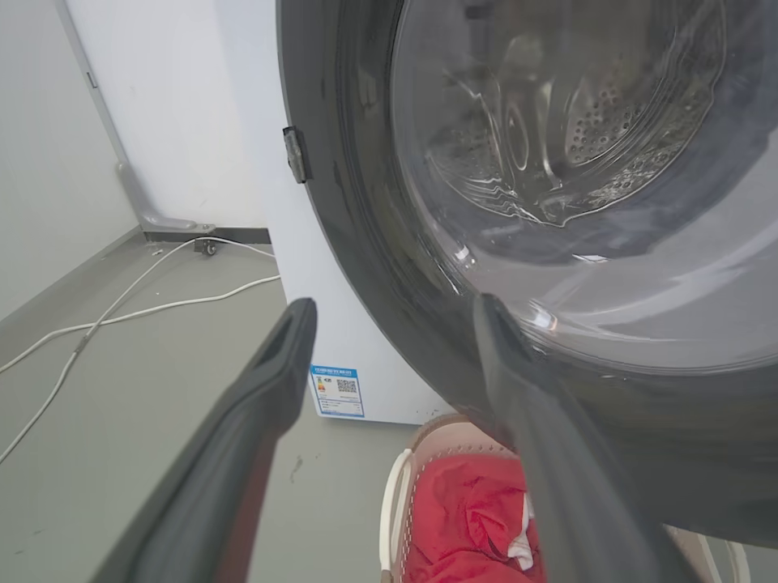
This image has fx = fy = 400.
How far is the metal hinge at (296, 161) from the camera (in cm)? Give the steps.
Real size ~ 4.8 cm
Edges: (288, 127), (302, 183)
Size in pixels = sqrt((302 - 288)**2 + (183 - 127)**2) = 58 px
Depth = focal length * real size / size in pixels = 400 * 4.8 / 58 = 33.1 cm
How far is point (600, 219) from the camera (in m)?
0.41
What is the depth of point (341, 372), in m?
0.55
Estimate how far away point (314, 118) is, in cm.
32.1
